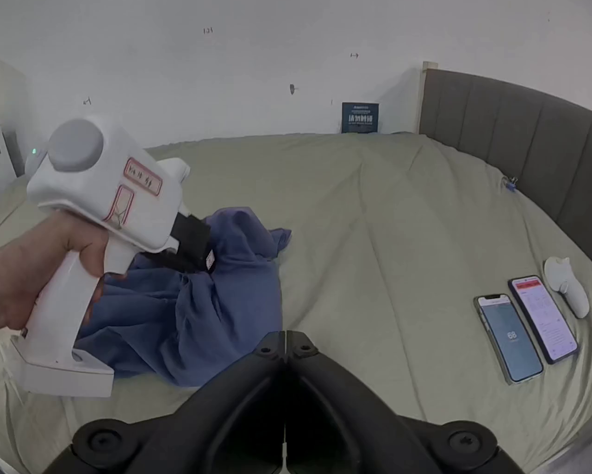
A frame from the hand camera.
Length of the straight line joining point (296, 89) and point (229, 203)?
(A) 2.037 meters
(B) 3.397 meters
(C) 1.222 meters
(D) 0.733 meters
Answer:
(D)
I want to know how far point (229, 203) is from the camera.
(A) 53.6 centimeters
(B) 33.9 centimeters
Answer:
(A)
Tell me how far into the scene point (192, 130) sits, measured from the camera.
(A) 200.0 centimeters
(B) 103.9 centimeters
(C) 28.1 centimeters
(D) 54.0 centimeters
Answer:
(B)
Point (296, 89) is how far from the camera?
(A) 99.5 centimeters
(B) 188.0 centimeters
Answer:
(A)
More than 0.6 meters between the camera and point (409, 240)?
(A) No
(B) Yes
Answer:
(A)
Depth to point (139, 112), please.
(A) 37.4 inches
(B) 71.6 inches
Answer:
(A)
